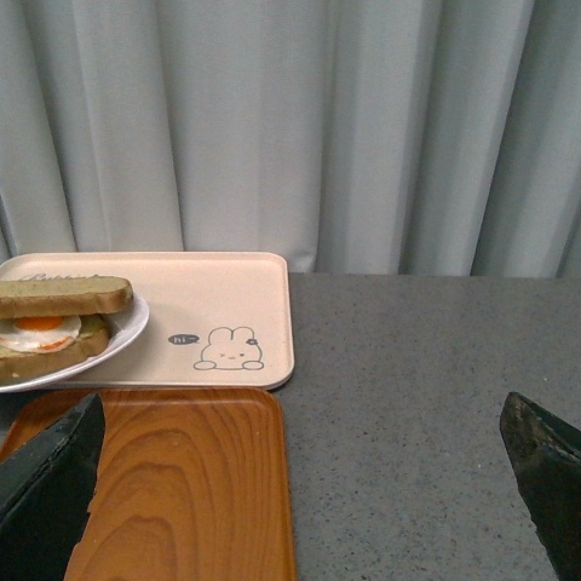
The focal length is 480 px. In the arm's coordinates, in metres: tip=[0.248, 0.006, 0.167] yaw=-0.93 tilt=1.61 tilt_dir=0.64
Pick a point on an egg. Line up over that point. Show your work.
Egg: at (30, 333)
Where the gripper would land: below the image
Error right in the image ≈ -0.213 m
Error up in the image ≈ 0.285 m
Image right, in the arm's axes = (cos(yaw), sin(yaw)) = (cos(-0.93), sin(-0.93)) = (0.598, -0.802)
Image up, in the arm's axes = (-sin(yaw), cos(yaw)) = (0.802, 0.598)
Move = error right × image right + error up × image up = -0.213 × (0.598, -0.802) + 0.285 × (0.802, 0.598) = (0.101, 0.341) m
Target = tip + move = (0.248, 0.006) + (0.101, 0.341) = (0.349, 0.347) m
Length of the move = √(0.101² + 0.341²) = 0.356 m
Already lined up (within 0.02 m)? 0.356 ≥ 0.02, so no
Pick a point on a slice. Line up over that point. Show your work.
Slice: at (4, 299)
Where the gripper would land: below the image
Error right in the image ≈ -0.234 m
Error up in the image ≈ 0.294 m
Image right, in the arm's axes = (cos(yaw), sin(yaw)) = (cos(-0.93), sin(-0.93)) = (0.598, -0.802)
Image up, in the arm's axes = (-sin(yaw), cos(yaw)) = (0.802, 0.598)
Move = error right × image right + error up × image up = -0.234 × (0.598, -0.802) + 0.294 × (0.802, 0.598) = (0.096, 0.363) m
Target = tip + move = (0.248, 0.006) + (0.096, 0.363) = (0.344, 0.369) m
Length of the move = √(0.096² + 0.363²) = 0.375 m
Already lined up (within 0.02 m)? 0.375 ≥ 0.02, so no
